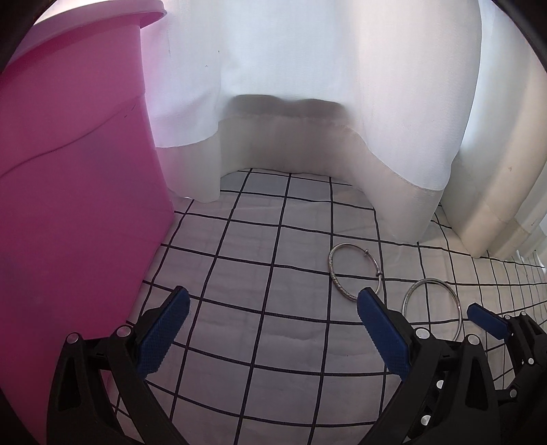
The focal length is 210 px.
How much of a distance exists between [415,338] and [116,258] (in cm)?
17.0

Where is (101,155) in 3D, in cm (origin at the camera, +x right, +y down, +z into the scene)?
(-9.2, -4.0, 7.9)

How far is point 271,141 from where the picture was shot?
0.710 ft

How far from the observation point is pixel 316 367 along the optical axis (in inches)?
4.62

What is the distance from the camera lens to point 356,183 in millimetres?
218

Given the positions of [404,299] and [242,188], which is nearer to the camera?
[404,299]

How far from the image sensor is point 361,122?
6.19 inches

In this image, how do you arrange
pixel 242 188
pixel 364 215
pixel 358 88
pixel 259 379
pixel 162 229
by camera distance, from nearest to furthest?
1. pixel 259 379
2. pixel 358 88
3. pixel 162 229
4. pixel 364 215
5. pixel 242 188

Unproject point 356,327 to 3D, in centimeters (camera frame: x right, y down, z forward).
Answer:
(6.0, 7.1, 13.4)

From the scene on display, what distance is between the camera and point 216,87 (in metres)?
0.141

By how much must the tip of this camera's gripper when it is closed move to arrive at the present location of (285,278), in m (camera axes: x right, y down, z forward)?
(0.009, 0.003, 0.028)

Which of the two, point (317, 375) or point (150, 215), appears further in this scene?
point (150, 215)

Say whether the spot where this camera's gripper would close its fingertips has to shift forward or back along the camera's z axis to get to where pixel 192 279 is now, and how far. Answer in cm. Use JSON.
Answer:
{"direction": "forward", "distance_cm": 2.6}

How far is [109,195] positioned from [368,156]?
0.198 m

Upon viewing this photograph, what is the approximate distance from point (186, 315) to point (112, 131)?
110 millimetres

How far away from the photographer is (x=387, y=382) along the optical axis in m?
0.105

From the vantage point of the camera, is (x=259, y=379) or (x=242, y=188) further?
(x=242, y=188)

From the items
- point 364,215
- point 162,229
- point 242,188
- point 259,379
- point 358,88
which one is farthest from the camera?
point 242,188

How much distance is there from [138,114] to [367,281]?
0.679ft

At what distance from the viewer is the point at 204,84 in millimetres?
129

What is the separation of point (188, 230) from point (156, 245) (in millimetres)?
33

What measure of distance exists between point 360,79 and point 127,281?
24.2 centimetres

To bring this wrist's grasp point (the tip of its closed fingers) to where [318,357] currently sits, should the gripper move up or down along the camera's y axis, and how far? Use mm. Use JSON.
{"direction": "down", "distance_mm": 52}

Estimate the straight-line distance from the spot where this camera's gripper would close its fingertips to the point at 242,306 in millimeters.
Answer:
34

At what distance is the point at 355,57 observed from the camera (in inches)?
4.70

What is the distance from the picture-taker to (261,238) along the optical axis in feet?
0.593

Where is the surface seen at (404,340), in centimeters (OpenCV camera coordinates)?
(5.1, 4.3, 6.2)
